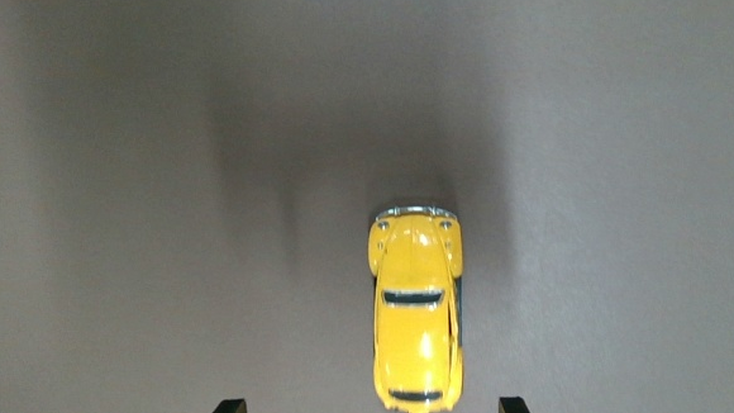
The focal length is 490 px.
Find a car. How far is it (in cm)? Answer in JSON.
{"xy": [415, 312], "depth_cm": 22.1}
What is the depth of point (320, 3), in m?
0.247
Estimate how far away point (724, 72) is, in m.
0.230
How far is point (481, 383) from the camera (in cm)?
26.2
